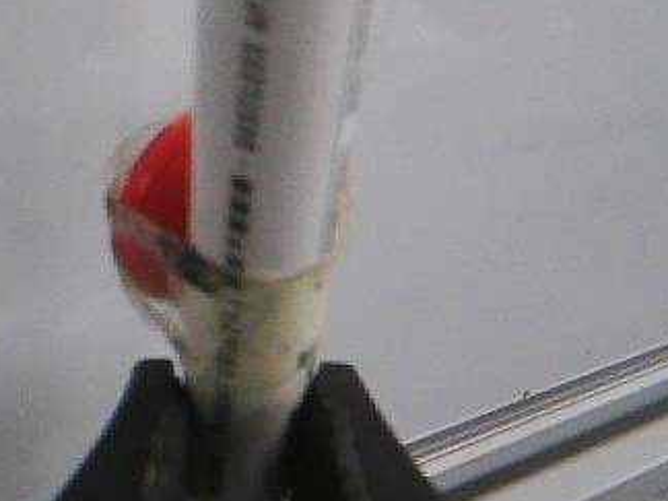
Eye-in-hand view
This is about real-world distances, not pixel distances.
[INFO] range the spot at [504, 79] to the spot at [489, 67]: 5 mm
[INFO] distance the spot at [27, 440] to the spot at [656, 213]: 150 mm
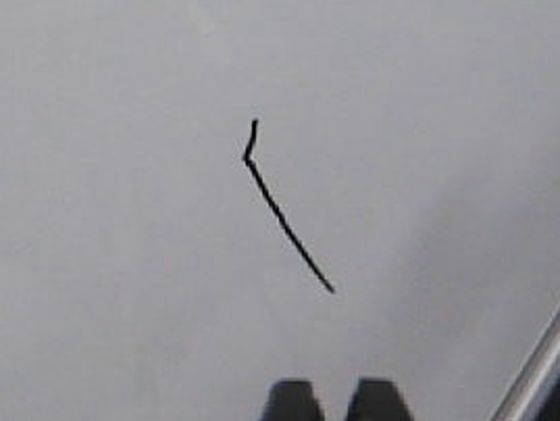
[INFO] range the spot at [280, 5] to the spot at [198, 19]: 36 mm
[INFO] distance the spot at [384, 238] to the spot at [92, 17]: 142 mm
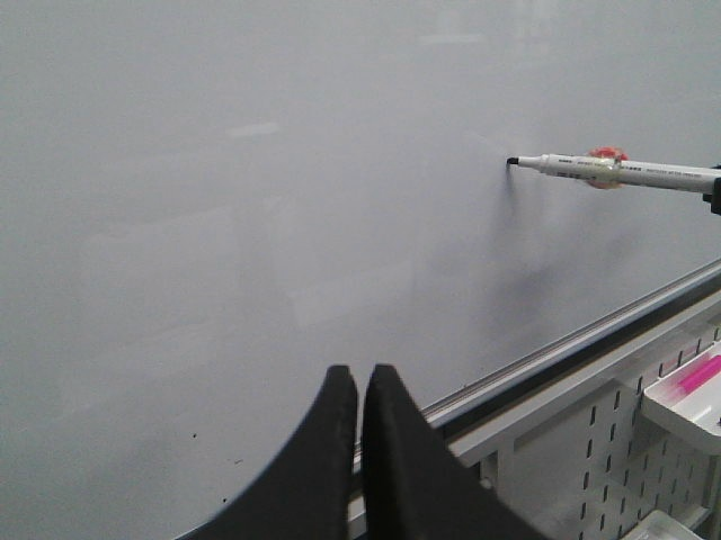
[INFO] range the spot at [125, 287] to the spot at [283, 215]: 85 mm
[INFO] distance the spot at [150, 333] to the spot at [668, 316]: 547 mm
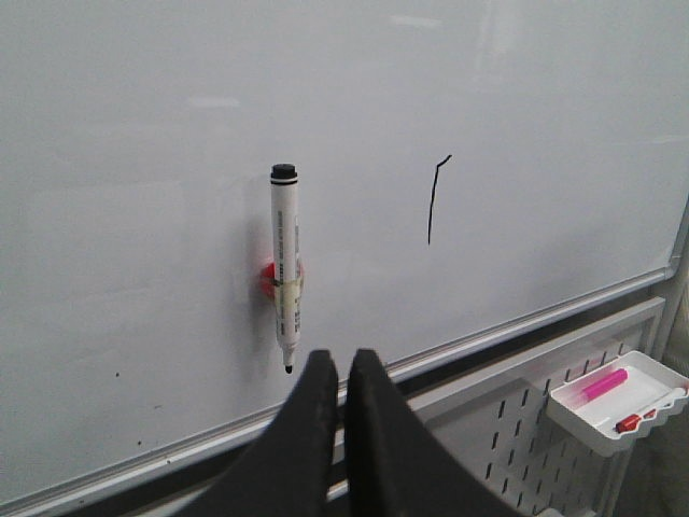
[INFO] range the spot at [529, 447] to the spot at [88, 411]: 525 mm
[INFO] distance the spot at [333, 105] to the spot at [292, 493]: 275 mm
